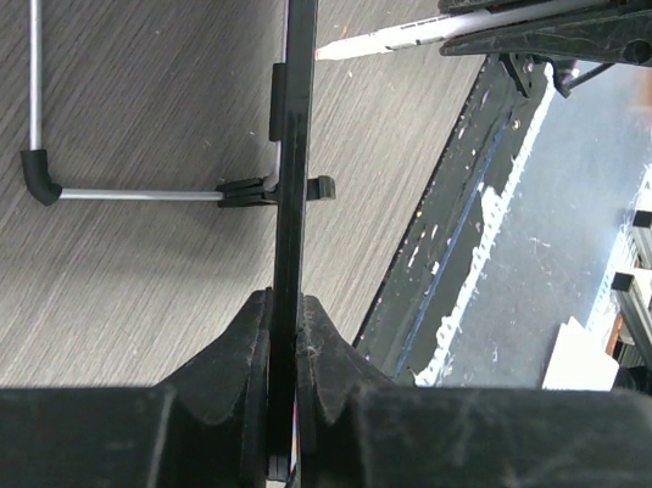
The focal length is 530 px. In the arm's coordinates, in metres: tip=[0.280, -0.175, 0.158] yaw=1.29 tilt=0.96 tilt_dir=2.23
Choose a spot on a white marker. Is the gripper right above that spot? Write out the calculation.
White marker: pixel (441, 27)
Where the gripper would land: (90, 243)
Error right in the image ≈ 0.106 m
Error up in the image ≈ 0.096 m
Image right, in the arm's axes = (cos(yaw), sin(yaw)) = (cos(1.29), sin(1.29)) = (0.277, 0.961)
Image up, in the arm's axes = (-sin(yaw), cos(yaw)) = (-0.961, 0.277)
Move = error right · image right + error up · image up = 0.106 · (0.277, 0.961) + 0.096 · (-0.961, 0.277) = (-0.063, 0.128) m
Target = tip + move = (0.280, -0.175) + (-0.063, 0.128) = (0.217, -0.047) m
Distance to move = √((-0.063)² + 0.128²) = 0.143 m
Lined up (within 0.02 m)? 0.143 ≥ 0.02, so no
